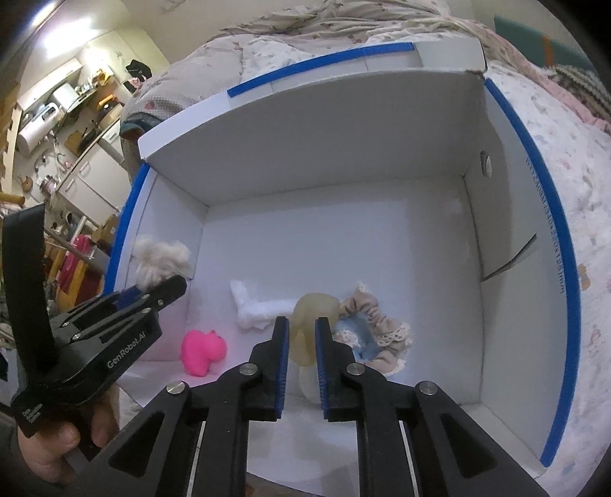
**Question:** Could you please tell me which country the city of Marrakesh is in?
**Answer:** Marrakesh is in Morocco.

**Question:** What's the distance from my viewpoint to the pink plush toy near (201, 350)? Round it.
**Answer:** 8 inches

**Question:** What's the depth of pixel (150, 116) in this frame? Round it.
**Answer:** 14 inches

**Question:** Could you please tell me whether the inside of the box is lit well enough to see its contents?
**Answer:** Yes, it is well lit

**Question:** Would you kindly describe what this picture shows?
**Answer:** A black gripper reaches into an open white box with blue edging that holds a few small soft-looking items, with bedding and a kitchen area behind it.

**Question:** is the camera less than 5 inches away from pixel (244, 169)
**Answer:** nope

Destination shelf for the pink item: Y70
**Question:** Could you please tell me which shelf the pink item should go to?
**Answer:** Shelf Y70

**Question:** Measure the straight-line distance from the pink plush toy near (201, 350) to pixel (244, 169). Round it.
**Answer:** 7 inches

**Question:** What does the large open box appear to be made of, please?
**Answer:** Cardboard

